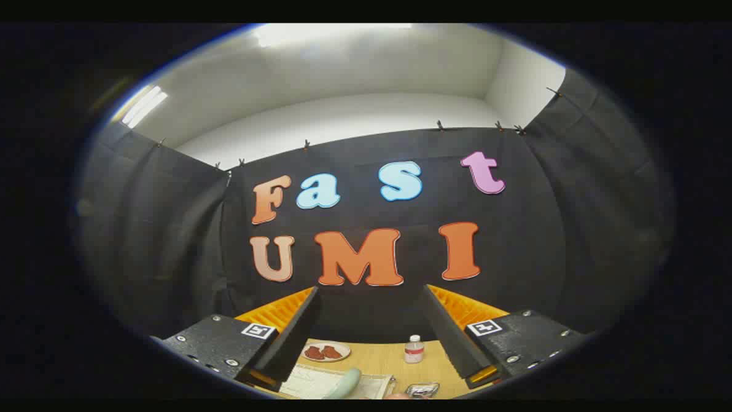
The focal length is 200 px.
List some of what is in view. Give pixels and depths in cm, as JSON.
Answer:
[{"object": "table", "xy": [390, 358], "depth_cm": 53.6}]

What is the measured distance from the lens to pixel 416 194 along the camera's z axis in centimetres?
82.8

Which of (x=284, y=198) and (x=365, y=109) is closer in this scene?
(x=284, y=198)

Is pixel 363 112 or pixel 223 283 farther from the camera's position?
pixel 363 112

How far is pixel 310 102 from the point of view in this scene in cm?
172.5

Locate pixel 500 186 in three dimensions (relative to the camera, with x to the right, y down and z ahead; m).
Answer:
(0.611, -0.113, 0.772)

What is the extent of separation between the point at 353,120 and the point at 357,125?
0.075 m

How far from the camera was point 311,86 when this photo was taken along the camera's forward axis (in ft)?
5.147

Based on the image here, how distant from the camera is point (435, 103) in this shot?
1609 mm

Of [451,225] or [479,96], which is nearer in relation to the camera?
[451,225]

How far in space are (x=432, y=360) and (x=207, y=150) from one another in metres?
2.735

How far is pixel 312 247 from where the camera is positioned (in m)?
0.847

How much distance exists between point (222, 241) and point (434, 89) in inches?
91.14

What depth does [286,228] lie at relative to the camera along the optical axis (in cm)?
90.5

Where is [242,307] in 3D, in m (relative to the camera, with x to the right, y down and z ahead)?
(-0.651, 0.597, 0.780)

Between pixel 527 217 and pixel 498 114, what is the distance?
1.575 meters

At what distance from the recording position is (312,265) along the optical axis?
0.821m

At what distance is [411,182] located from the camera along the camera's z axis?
0.850 m
